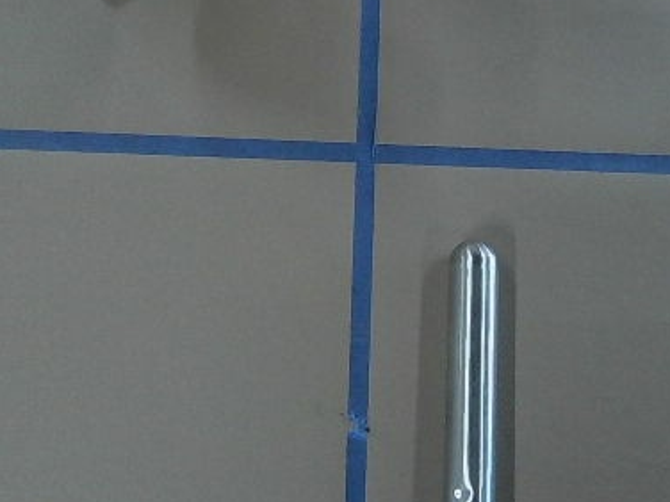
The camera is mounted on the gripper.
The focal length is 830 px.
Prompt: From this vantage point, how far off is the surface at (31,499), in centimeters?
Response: 40.9 centimeters

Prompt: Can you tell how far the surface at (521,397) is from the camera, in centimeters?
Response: 41.2 centimeters

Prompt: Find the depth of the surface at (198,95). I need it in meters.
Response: 0.414 meters

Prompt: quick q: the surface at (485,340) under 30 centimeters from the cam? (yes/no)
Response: no

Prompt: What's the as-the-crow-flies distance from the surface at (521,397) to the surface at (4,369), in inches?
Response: 9.8 inches

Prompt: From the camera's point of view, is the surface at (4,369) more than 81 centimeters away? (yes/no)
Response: no

